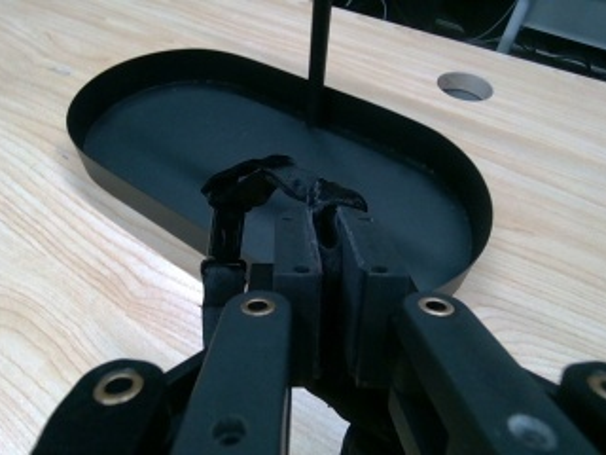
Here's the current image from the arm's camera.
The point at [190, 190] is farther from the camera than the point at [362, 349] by 19.2 centimetres.
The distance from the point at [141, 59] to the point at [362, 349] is 32.7 centimetres.
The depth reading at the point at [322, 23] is 25.6 centimetres.
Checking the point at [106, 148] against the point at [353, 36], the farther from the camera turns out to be the point at [353, 36].
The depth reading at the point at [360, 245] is 8.6 centimetres.
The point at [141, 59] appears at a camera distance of 32.7 centimetres.
